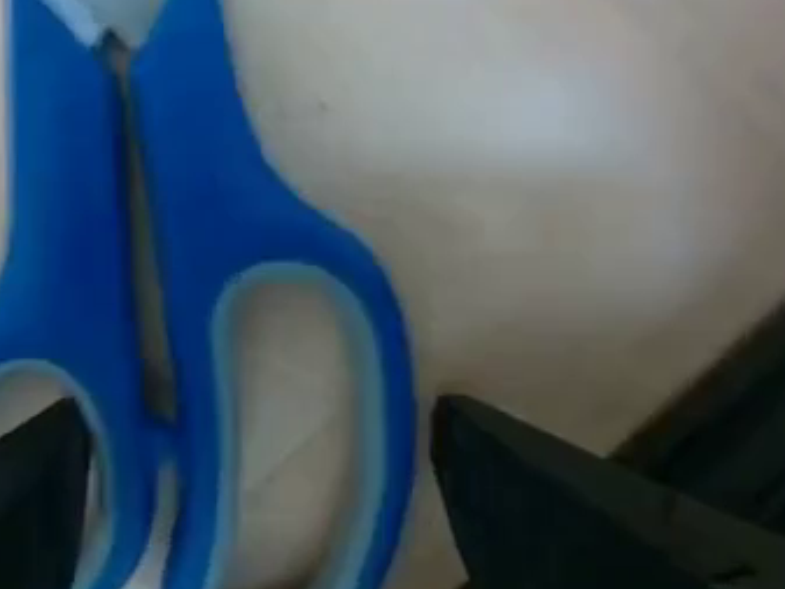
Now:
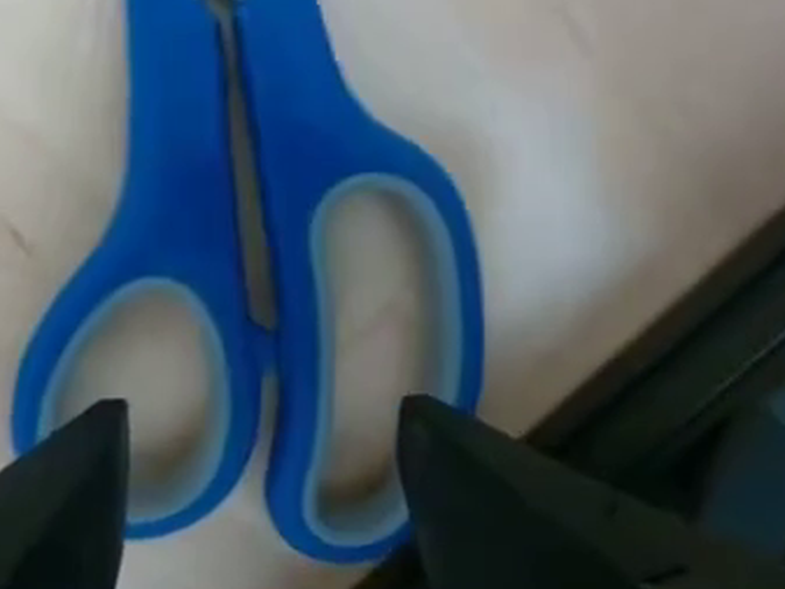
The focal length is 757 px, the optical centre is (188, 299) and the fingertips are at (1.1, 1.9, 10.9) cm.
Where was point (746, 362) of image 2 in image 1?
out of view
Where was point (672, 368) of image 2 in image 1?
[745, 414]
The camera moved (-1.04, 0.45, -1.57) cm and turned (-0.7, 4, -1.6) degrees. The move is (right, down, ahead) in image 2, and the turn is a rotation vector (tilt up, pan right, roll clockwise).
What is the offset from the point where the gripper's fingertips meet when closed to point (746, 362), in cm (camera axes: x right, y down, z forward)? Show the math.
Same point in image 1: out of view, so can't triangulate
Estimated depth ≈ 11.7 cm
Right of the camera = (x - centre x) × depth / focal length = (746 - 188) × 11.7 / 757 = 8.6 cm
Down from the camera = (y - centre y) × depth / focal length = (362 - 299) × 11.7 / 757 = 1.0 cm
From the fingertips = (right, down, depth) - fingertips = (8.6, 1.0, 11.7) - (1.1, 1.9, 10.9) = (7.5, -0.9, 0.8) cm
Between the fingers? no
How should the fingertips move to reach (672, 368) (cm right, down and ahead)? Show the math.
Same point in image 1: (745, 414)
Lens distortion: small
With the camera's turn undone = (745, 414) rotated by (0.7, -4, 1.6) degrees = (663, 413)
Parallax in y = 413 - 368 = 45 px
Pixels from centre = 413 - 299 = 114 px
Depth = (focal length × move down - pixels from centre × move ahead) / parallax = (757 × 0.45 - 114 × (-1.57)) / 45 = (340.65 - (-178.98)) / 45 = 519.63 / 45 = 11.5 cm
Right of the camera = (x - centre x) × depth / focal length = (672 - 188) × 11.5 / 757 = 7.4 cm
Down from the camera = (y - centre y) × depth / focal length = (368 - 299) × 11.5 / 757 = 1.0 cm
From the fingertips = (right, down, depth) - fingertips = (7.4, 1.0, 11.5) - (1.1, 1.9, 10.9) = (6.3, -0.9, 0.6) cm
Between the fingers? no
